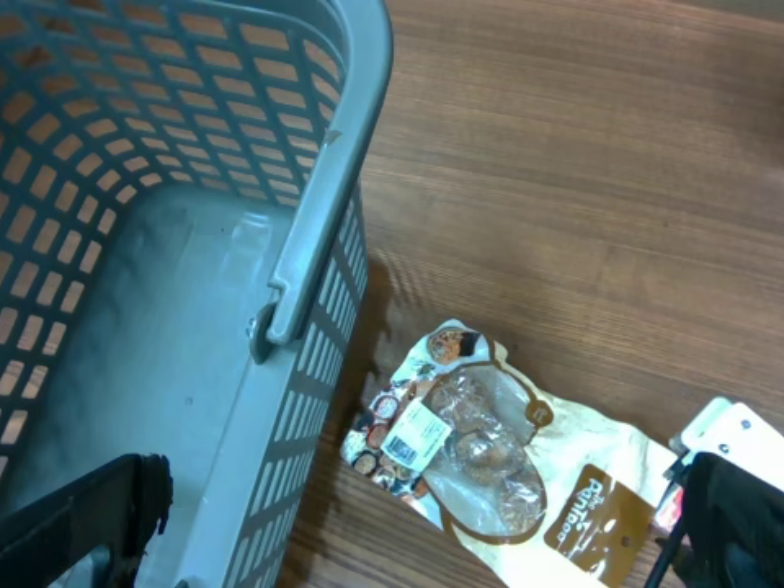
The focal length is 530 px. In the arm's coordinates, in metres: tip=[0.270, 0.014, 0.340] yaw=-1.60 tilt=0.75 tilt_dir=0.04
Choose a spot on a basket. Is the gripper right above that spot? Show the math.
Basket: at (324, 195)
Spot straight below the gripper: (442, 460)
Offset right in the picture ≈ -0.040 m
Offset up in the picture ≈ 0.095 m
Picture right, in the arm's axes = (cos(yaw), sin(yaw)) = (cos(-1.60), sin(-1.60)) = (-0.029, -1.000)
Picture up, in the arm's axes = (-sin(yaw), cos(yaw)) = (1.000, -0.029)
Move = offset right × picture right + offset up × picture up = -0.040 × (-0.029, -1.000) + 0.095 × (1.000, -0.029) = (0.096, 0.037) m
Goal = tip + move = (0.270, 0.014) + (0.096, 0.037) = (0.366, 0.051) m
Distance to move = √(0.096² + 0.037²) = 0.103 m
Lined up (within 0.02 m)? 0.103 ≥ 0.02, so no
